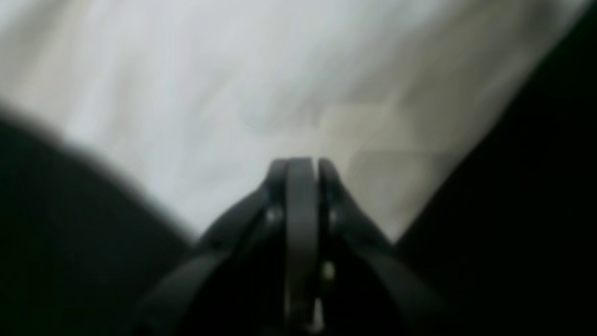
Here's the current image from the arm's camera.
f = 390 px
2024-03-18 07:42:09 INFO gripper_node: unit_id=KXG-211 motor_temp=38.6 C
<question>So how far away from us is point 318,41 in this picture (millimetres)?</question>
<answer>It's 159 mm away.</answer>
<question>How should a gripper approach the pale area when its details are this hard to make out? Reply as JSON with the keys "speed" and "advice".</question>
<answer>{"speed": "slow", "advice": "Get a clearer view first, then make contact gently"}</answer>
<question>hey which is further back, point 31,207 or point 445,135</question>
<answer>Point 31,207 is the farther one.</answer>
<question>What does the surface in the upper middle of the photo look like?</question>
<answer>A pale, blurry, whitish surface</answer>
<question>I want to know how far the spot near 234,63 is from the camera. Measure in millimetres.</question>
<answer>It's 167 mm away.</answer>
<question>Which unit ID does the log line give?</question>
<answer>The unit ID in the log line is KXG-211.</answer>
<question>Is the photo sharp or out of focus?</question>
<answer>The photo is out of focus.</answer>
